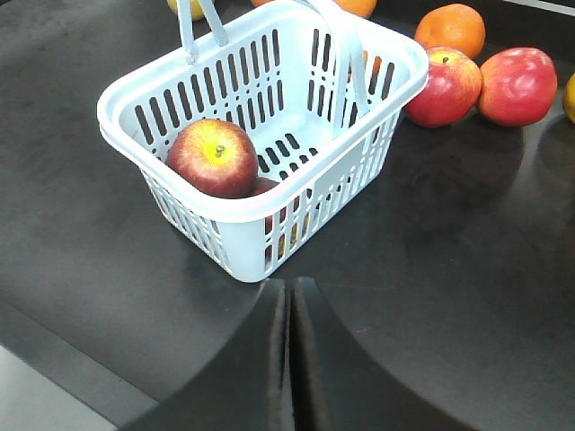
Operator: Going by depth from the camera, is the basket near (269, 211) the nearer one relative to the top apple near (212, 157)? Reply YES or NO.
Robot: YES
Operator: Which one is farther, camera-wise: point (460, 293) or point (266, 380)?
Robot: point (460, 293)
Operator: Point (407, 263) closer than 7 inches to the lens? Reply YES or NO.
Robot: NO
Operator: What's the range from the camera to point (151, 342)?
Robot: 15.4 inches
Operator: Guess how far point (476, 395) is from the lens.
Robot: 14.1 inches
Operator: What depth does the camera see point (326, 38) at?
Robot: 18.9 inches
